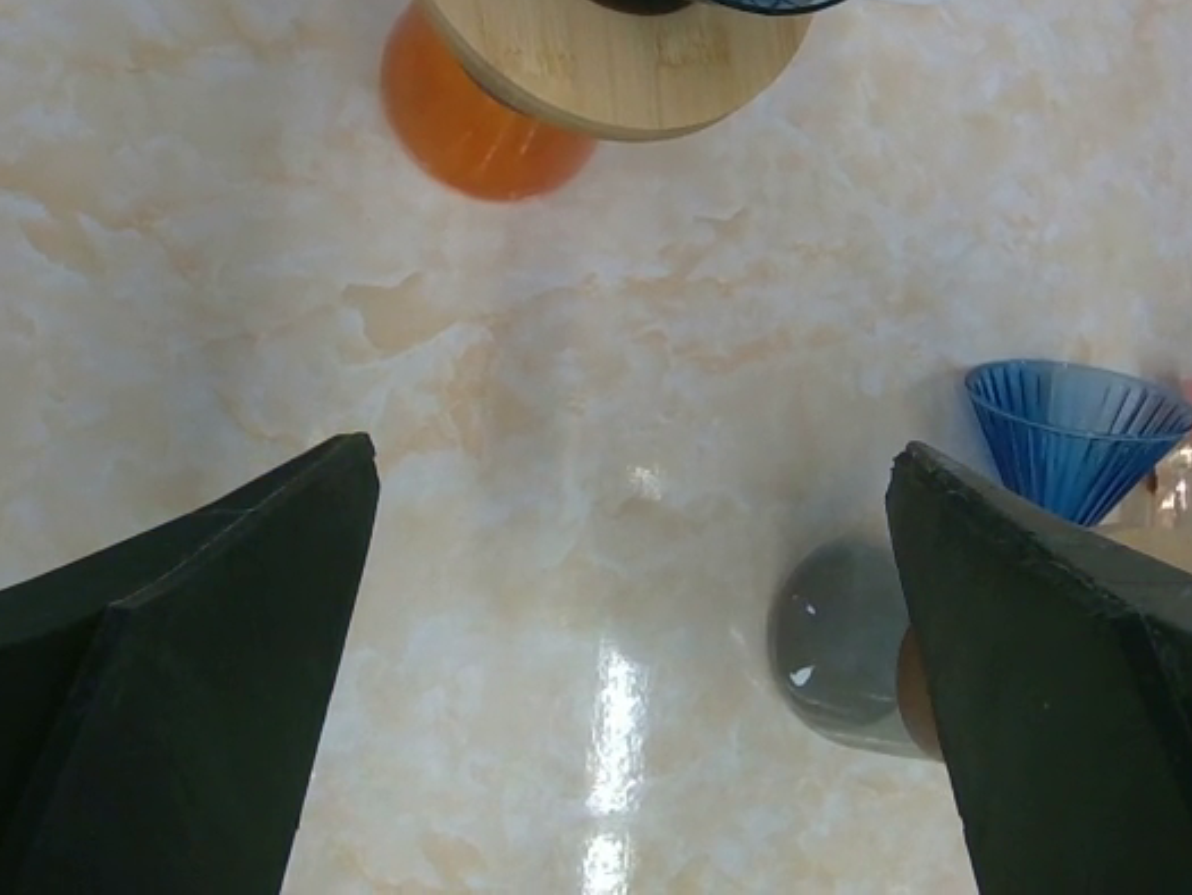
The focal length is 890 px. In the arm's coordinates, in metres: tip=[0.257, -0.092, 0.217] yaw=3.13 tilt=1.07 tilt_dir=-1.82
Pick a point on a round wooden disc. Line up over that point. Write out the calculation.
Round wooden disc: at (600, 71)
Going straight down, the gripper lands at: (423, 478)
Error right in the picture ~ 0.017 m
Error up in the picture ~ 0.099 m
Picture right, in the arm's axes = (cos(yaw), sin(yaw)) = (cos(3.13), sin(3.13)) = (-1.000, 0.012)
Picture up, in the arm's axes = (-sin(yaw), cos(yaw)) = (-0.012, -1.000)
Move = error right * picture right + error up * picture up = 0.017 * (-1.000, 0.012) + 0.099 * (-0.012, -1.000) = (-0.018, -0.099) m
New position = tip + move = (0.257, -0.092) + (-0.018, -0.099) = (0.239, -0.191) m
Length of the move = sqrt((-0.018)**2 + (-0.099)**2) = 0.101 m
Lined up before moving (within 0.02 m)? 0.101 >= 0.02, so no
